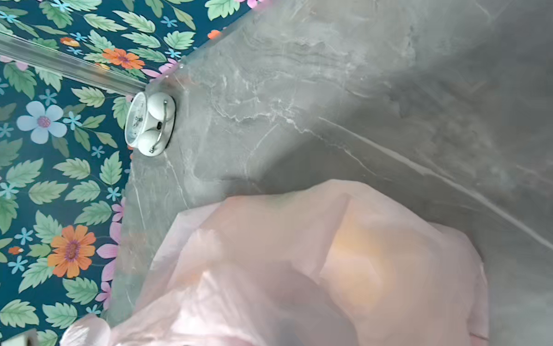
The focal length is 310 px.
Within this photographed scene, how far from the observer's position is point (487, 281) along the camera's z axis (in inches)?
8.09

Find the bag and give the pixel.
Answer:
(311, 282)

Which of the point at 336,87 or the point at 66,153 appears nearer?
the point at 336,87

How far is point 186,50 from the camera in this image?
2.012ft

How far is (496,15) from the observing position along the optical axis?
0.22 m

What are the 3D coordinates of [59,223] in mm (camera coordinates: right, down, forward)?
(-480, 101, 690)

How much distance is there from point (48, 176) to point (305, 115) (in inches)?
25.05

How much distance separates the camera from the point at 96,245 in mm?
739

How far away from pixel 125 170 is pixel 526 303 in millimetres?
803

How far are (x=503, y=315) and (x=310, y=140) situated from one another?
7.84 inches

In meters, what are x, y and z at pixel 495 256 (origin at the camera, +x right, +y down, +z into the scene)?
(0.137, 0.048, 0.204)

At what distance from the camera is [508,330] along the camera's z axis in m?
0.20

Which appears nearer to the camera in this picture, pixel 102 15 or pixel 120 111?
pixel 102 15

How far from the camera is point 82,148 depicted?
2.376ft

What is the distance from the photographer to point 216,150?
46.0cm

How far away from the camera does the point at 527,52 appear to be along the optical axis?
0.20m

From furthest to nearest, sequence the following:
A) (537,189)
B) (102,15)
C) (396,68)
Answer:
(102,15), (396,68), (537,189)

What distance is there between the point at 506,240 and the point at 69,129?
0.81 metres

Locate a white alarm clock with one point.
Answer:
(149,125)
